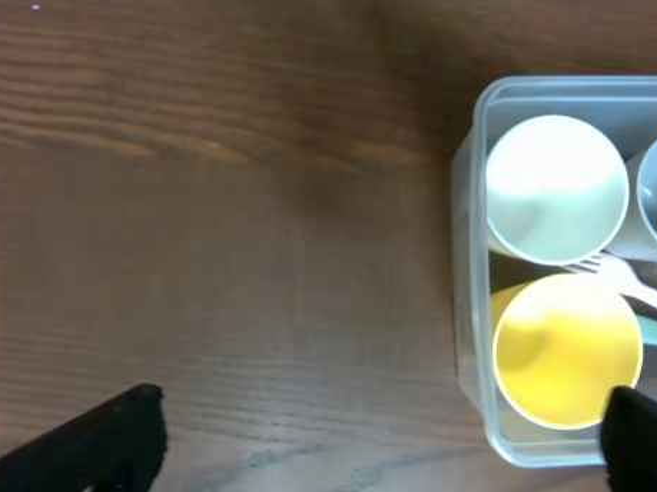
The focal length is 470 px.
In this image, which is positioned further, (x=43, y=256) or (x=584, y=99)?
(x=43, y=256)

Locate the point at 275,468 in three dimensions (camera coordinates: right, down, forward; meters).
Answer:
(-0.033, 0.142, 0.302)

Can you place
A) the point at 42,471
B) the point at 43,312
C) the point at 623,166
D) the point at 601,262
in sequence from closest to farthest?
1. the point at 42,471
2. the point at 623,166
3. the point at 601,262
4. the point at 43,312

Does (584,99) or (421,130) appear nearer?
(584,99)

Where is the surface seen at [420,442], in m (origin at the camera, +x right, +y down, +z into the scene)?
(0.060, 0.129, 0.300)

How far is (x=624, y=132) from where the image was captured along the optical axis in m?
0.248

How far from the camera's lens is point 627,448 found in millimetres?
79

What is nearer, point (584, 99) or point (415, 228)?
point (584, 99)

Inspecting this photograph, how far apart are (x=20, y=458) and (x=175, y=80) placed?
29.7 cm

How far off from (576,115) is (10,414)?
37.7 cm

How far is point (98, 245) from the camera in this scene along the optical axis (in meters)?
0.317

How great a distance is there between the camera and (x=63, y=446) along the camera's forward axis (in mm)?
73

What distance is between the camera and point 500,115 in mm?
225

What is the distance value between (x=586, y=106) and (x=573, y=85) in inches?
0.74

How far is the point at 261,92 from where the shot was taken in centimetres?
32.3

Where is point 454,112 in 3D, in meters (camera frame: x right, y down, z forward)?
(0.088, -0.093, 0.318)

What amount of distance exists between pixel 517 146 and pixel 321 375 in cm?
18.5

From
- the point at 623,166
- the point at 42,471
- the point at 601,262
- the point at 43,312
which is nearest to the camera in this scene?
the point at 42,471

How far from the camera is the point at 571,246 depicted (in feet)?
0.760

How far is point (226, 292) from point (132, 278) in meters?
0.060

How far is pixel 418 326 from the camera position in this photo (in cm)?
30.6

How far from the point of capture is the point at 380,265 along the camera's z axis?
310 millimetres
